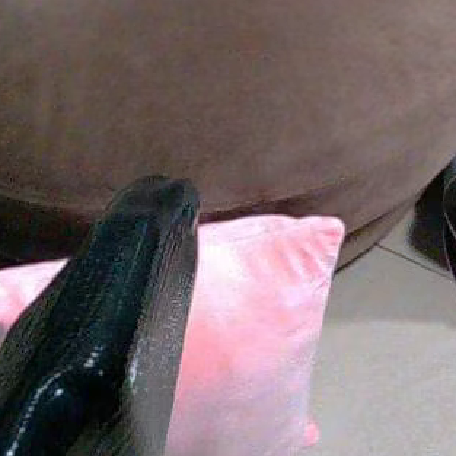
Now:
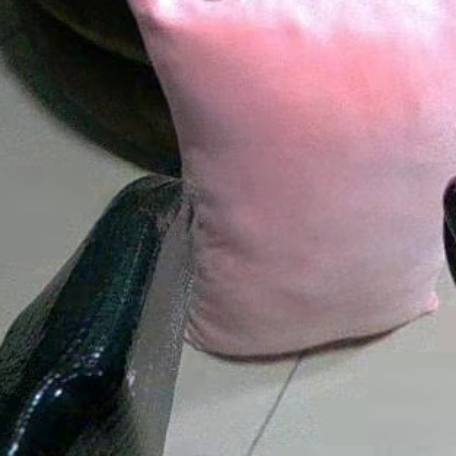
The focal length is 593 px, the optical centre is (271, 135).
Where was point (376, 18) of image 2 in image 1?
hidden
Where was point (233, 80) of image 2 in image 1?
hidden
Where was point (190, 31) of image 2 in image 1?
hidden
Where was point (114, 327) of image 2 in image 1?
on the gripper
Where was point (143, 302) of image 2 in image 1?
on the gripper
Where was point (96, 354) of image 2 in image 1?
on the gripper
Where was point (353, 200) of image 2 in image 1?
[185, 434]
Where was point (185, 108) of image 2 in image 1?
hidden
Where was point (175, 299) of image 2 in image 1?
on the gripper
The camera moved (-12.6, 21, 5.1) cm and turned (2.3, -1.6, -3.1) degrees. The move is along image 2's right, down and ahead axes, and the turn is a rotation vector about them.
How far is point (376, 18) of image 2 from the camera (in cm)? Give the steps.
Same point in image 1: hidden, so can't triangulate
Depth by eye ≈ 38.7 cm
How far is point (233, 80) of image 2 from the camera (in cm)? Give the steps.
Same point in image 1: hidden, so can't triangulate
Depth by eye ≈ 37.8 cm
